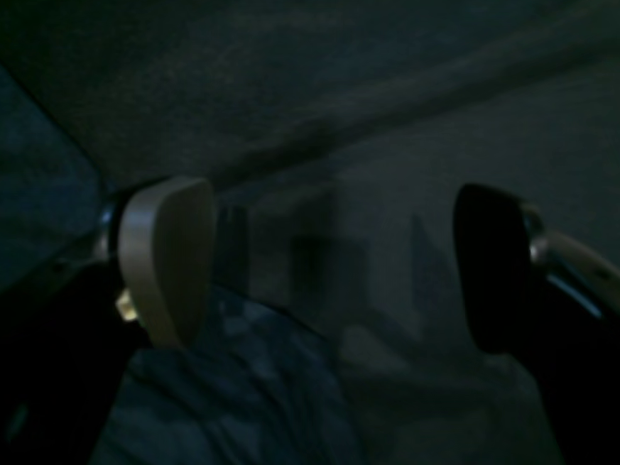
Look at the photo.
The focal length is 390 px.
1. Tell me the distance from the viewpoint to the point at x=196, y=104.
around 170 millimeters
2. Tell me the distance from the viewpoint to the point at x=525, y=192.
around 193 millimeters
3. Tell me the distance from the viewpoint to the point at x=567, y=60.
around 193 millimeters
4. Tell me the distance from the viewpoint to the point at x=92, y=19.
around 163 millimeters
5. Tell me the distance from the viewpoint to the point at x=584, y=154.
around 197 millimeters
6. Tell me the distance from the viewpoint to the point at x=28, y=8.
around 160 millimeters
